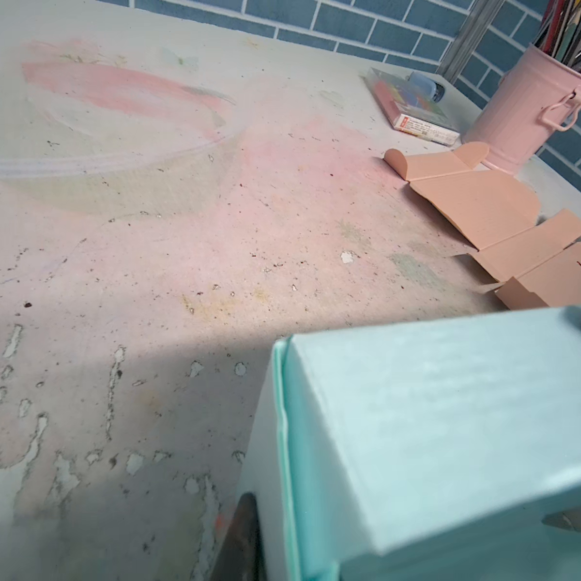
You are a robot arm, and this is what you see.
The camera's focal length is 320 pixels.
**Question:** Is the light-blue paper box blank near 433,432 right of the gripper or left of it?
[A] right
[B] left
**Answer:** [A]

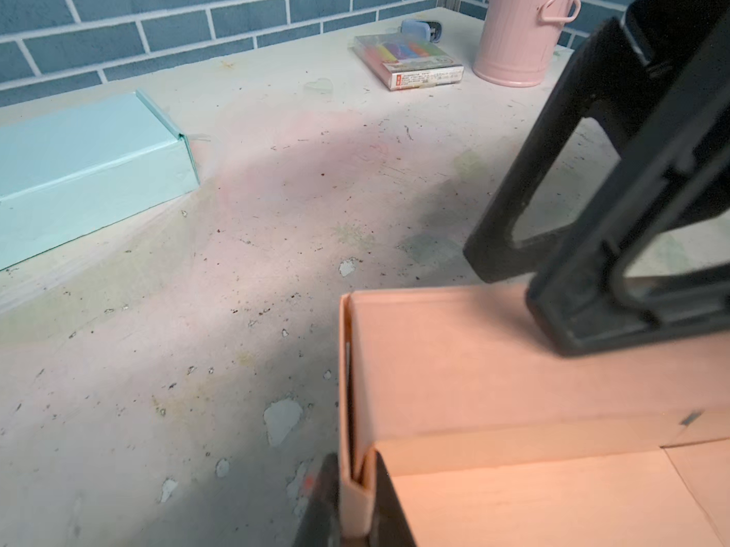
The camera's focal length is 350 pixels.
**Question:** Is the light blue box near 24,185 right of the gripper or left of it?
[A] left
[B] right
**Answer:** [A]

